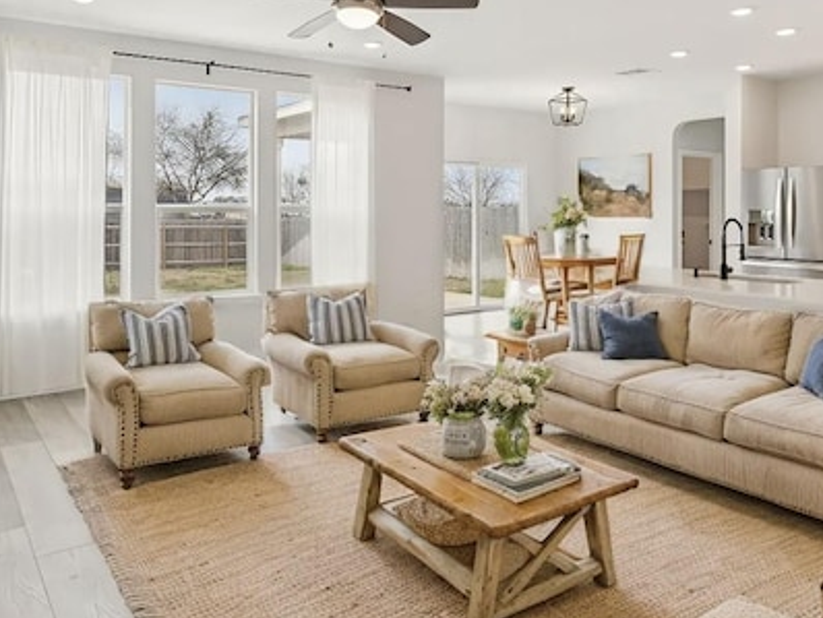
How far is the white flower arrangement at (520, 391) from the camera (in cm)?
270.7
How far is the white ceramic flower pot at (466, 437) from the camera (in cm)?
285.7
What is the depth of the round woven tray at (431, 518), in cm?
280.7
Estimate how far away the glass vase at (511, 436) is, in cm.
270.7
